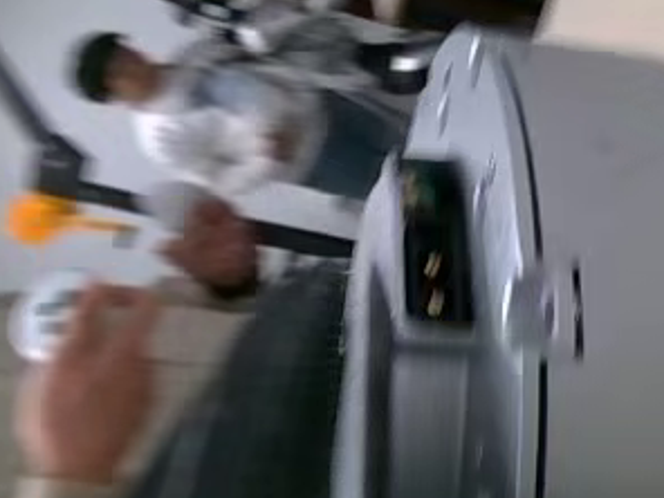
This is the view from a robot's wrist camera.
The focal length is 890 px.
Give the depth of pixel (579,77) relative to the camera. 8.8 centimeters
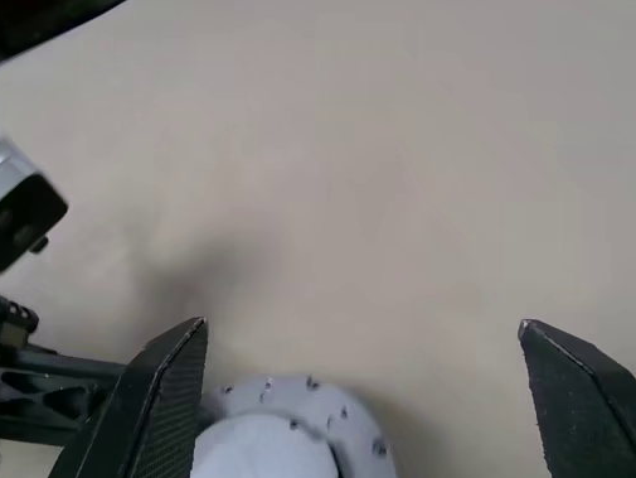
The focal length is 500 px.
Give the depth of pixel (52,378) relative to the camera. 14.8 centimeters
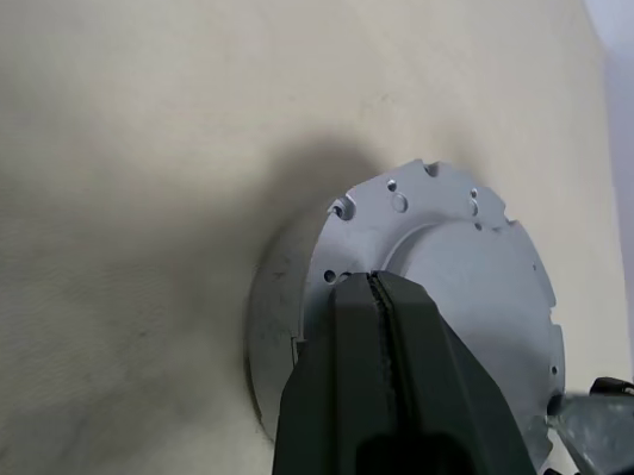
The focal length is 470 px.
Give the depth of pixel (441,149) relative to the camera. 21.3 centimeters
